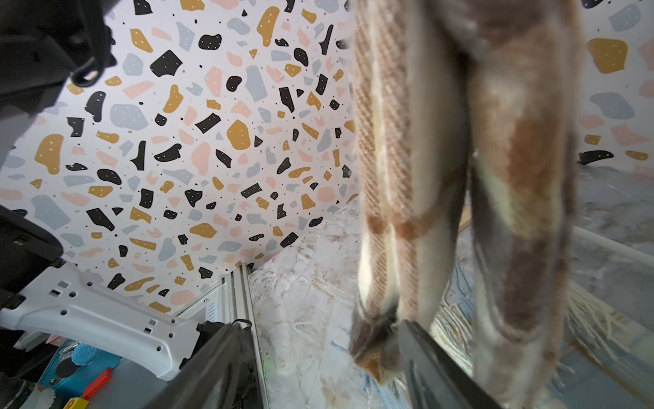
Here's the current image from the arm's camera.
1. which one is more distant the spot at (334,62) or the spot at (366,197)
spot at (334,62)
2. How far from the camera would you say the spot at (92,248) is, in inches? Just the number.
21.0
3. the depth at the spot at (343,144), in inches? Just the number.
26.7
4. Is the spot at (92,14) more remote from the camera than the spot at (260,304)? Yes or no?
No.
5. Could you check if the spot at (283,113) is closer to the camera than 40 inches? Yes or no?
Yes.
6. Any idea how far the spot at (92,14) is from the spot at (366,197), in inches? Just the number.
6.7
